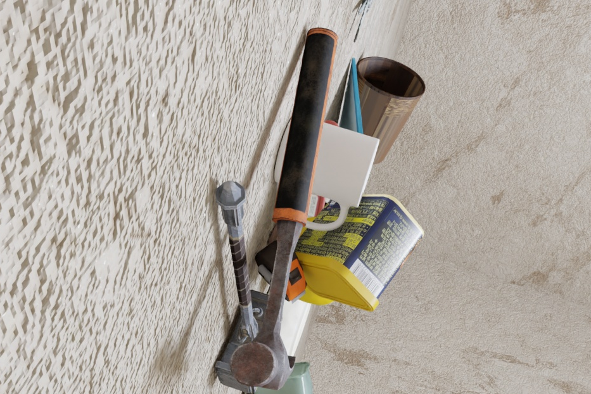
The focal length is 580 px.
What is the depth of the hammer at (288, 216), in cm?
49.8
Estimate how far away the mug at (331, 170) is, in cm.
60.6
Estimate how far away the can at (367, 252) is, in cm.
64.9
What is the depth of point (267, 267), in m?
0.61
